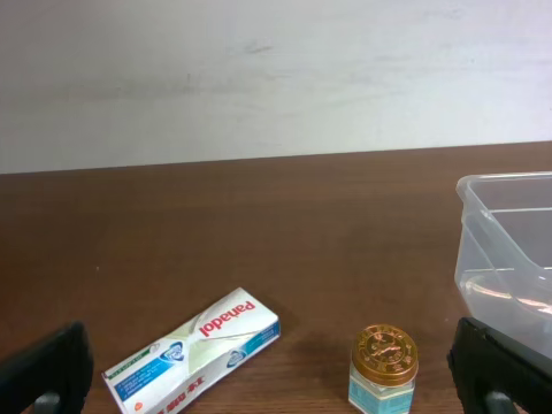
The TCP reaches the white Panadol box at x=173, y=369 after a tool-frame translation of 6.8 centimeters to the left, 13.5 centimeters down and 10.5 centimeters forward.
To land the fingertips on the small jar at x=384, y=366, translate the gripper 6.5 centimeters to the right, 10.9 centimeters down and 8.6 centimeters forward.
For the fingertips to be even with the container at x=547, y=275, the arm must advance 10.7 centimeters.
The side-to-side move that centers the gripper on the container at x=547, y=275 is 16.1 centimeters to the right.
